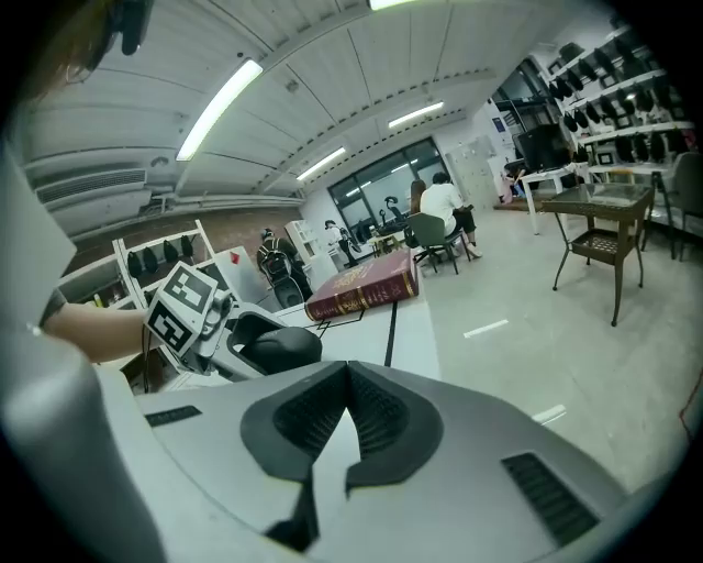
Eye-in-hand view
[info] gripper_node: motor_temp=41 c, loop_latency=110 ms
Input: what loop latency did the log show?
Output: the loop latency was 110 ms.
Input: What depth would a depth sensor at the camera report for the spot @ (275, 349) in feet? Digits only.
Output: 0.6
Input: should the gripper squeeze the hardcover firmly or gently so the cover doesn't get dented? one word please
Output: gently
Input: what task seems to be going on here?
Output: someone seems to be using hand-held grippers to handle a book on a white table.
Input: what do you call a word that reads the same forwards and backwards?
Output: it's called a palindrome.
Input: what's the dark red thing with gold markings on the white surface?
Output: it looks like a thick hardcover book.
